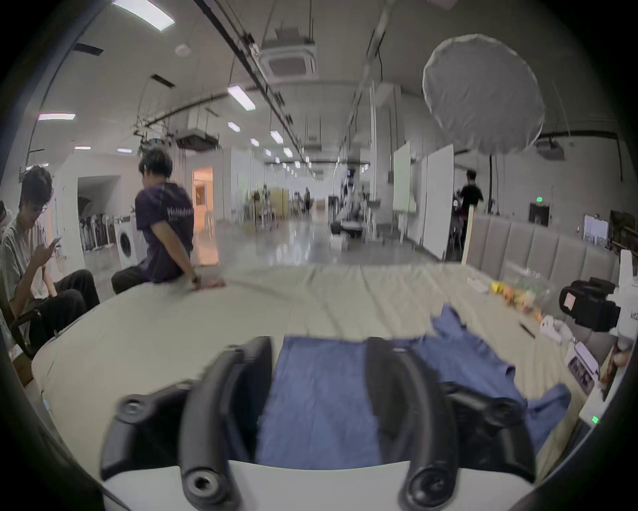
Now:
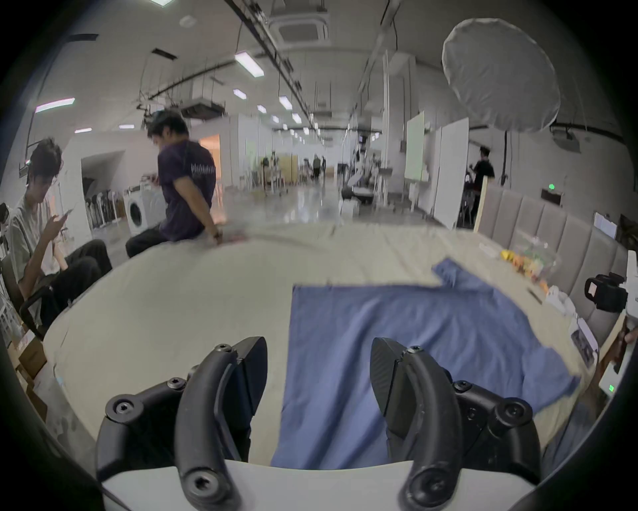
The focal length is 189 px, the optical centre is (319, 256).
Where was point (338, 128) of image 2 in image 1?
[328, 161]
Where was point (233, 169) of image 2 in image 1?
[225, 202]
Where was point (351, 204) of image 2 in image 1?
[340, 238]
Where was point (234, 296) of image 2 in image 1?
[203, 351]
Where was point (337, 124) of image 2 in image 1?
[327, 157]
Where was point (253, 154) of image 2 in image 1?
[244, 188]
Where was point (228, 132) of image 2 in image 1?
[221, 165]
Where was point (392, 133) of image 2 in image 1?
[380, 165]
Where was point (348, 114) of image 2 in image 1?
[337, 147]
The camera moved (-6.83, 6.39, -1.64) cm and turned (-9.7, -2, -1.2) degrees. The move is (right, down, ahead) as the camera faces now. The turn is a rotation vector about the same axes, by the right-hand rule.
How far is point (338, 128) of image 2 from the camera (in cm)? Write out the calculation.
Match in image 1: (328, 161)
Lens distortion: too large to triangulate
Estimated depth ~ 595.0 cm
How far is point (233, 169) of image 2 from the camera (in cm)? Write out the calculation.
Match in image 1: (225, 202)
Lens distortion: too large to triangulate
Estimated depth ~ 601.4 cm
